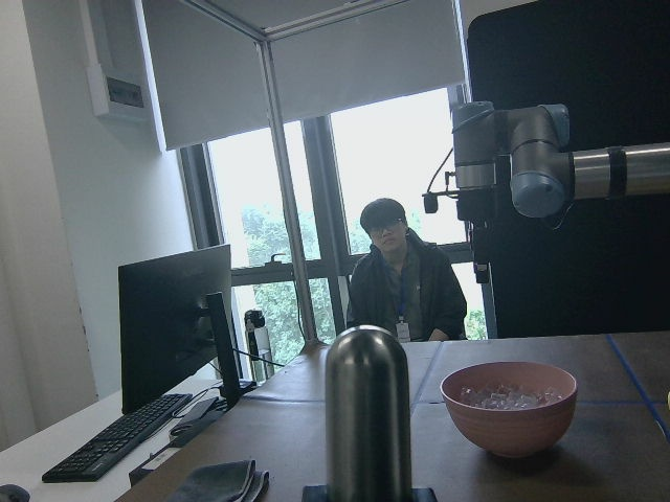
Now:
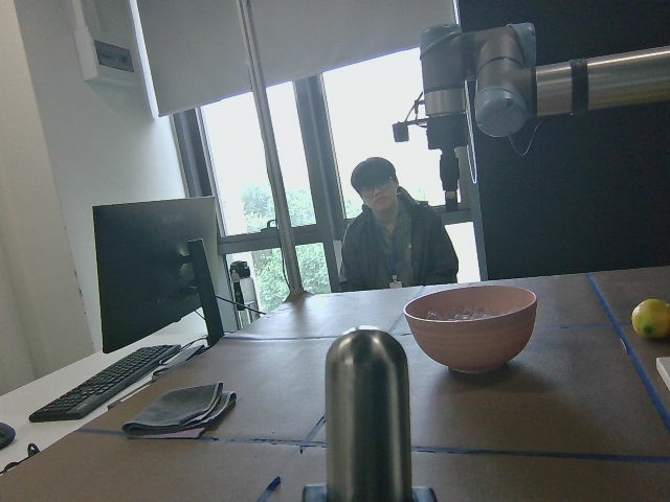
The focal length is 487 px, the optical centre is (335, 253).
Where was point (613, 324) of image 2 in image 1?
[646, 402]
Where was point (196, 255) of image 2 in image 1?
[214, 309]
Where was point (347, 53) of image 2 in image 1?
[357, 95]
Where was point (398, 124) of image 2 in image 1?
[428, 195]
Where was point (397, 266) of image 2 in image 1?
[404, 307]
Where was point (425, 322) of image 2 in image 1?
[464, 407]
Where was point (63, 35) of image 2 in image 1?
[76, 71]
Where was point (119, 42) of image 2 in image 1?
[130, 78]
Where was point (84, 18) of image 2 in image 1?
[97, 55]
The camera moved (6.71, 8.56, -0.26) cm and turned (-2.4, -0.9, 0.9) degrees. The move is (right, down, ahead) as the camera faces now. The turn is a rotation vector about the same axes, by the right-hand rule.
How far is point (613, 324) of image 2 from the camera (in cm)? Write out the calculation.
In image 1: (646, 402)
Lens distortion: small
Without the rotation = (646, 402) rotated by (2.4, 0.9, -0.9) degrees = (655, 376)
Parallax in y = 376 - 324 = 52 px
Pixels from centre = 376 - 253 = 123 px
Depth = (focal length * move down - pixels from centre * move ahead) / parallax = (487 * 8.56 - 123 * (-0.26)) / 52 = (4168.72 - (-31.98)) / 52 = 4200.7 / 52 = 80.8 cm
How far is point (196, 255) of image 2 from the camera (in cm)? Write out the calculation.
In image 1: (214, 309)
Lens distortion: small
Without the rotation = (214, 309) rotated by (2.4, 0.9, -0.9) degrees = (223, 290)
Parallax in y = 290 - 255 = 35 px
Pixels from centre = 290 - 253 = 37 px
Depth = (focal length * move down - pixels from centre * move ahead) / parallax = (487 * 8.56 - 37 * (-0.26)) / 35 = (4168.72 - (-9.62)) / 35 = 4178.34 / 35 = 119.4 cm
